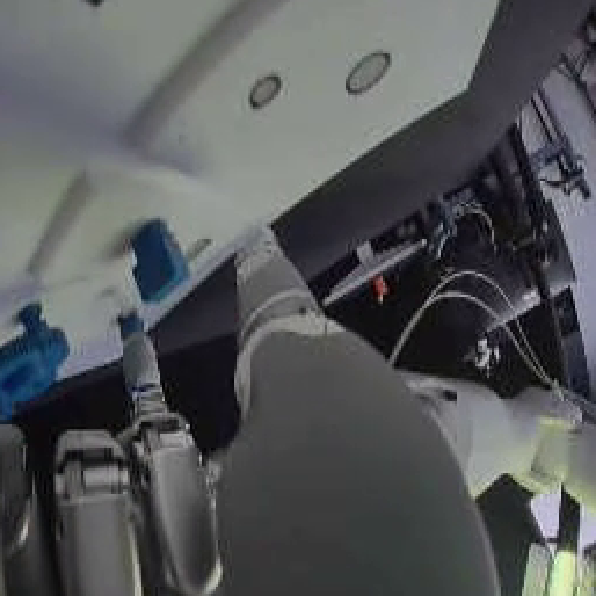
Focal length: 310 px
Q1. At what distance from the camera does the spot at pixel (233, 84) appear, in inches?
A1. Close to 4 in.

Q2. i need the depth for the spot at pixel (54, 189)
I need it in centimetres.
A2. It's roughly 8 cm from the lens.

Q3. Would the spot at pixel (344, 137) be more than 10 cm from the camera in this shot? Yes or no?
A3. Yes.

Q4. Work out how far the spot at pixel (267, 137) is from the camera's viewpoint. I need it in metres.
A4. 0.14 m or so.

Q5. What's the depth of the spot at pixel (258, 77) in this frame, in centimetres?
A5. Looks like 10 cm.

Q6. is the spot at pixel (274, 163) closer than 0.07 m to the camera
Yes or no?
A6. No.

